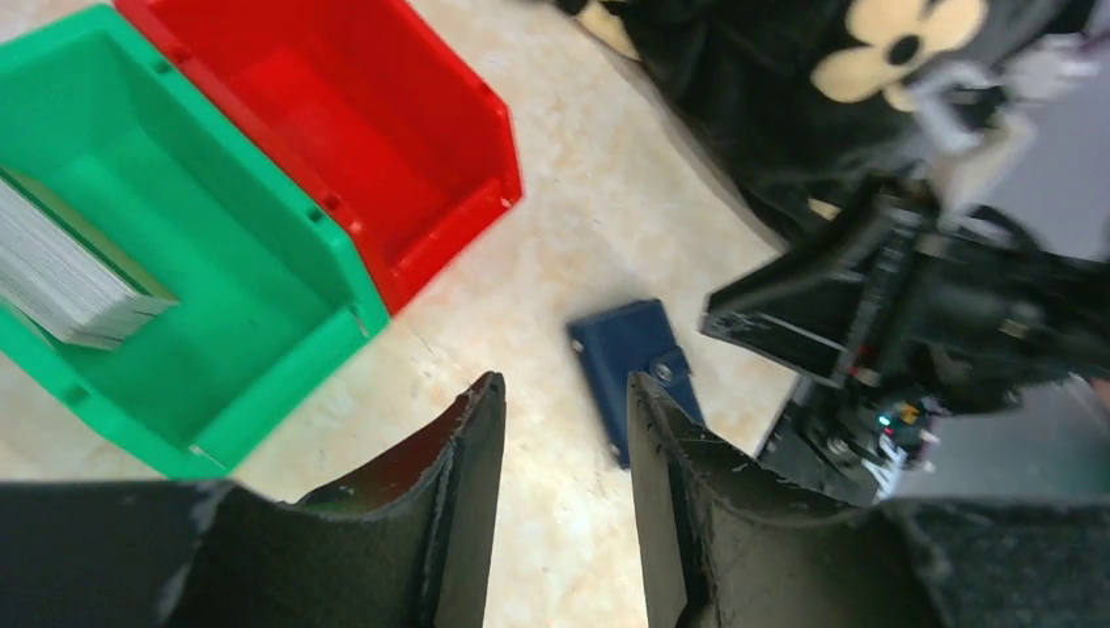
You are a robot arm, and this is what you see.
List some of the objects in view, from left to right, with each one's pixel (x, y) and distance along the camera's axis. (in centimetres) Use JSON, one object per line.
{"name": "green plastic bin", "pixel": [274, 296], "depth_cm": 30.8}
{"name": "red plastic bin", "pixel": [363, 105], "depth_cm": 36.0}
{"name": "dark blue wallet", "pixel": [611, 346], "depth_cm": 38.4}

